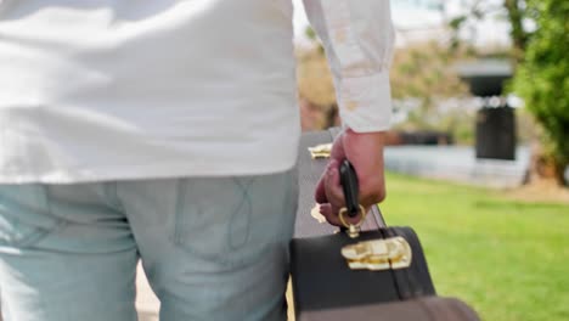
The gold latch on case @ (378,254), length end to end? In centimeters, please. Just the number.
7
